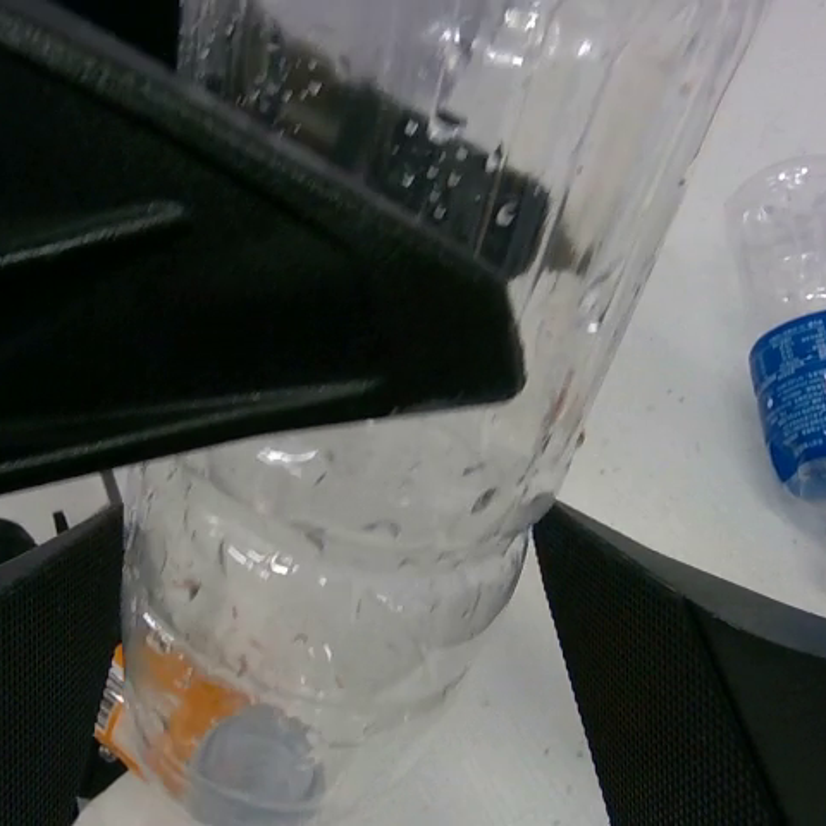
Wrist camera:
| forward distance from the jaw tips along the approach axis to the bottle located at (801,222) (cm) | 24.9 |
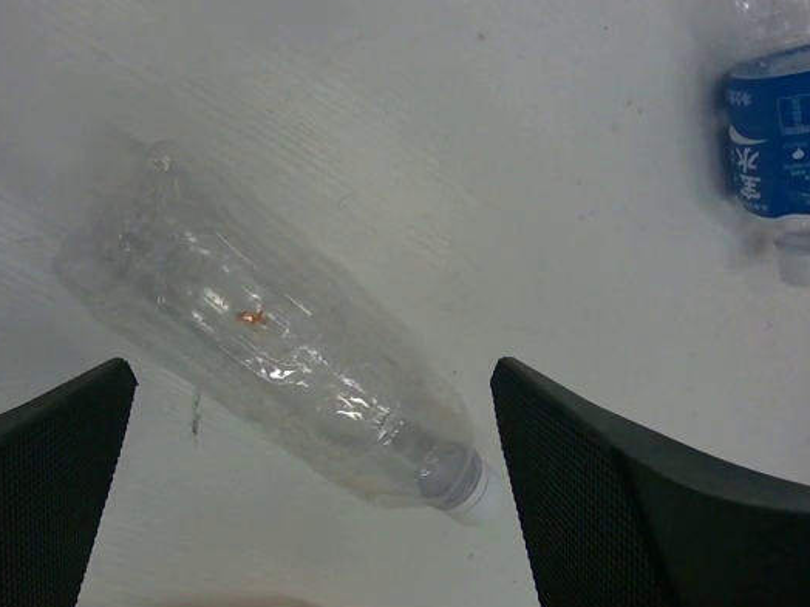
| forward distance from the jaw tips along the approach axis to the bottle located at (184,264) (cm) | 9.2 |
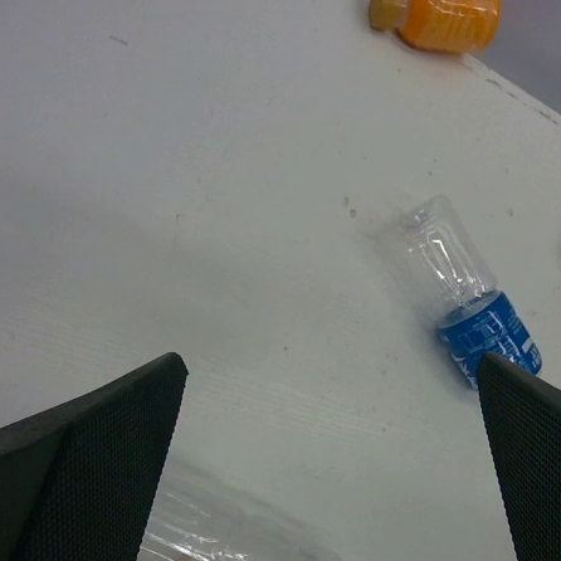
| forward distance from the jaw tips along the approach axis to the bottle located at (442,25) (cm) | 41.9 |
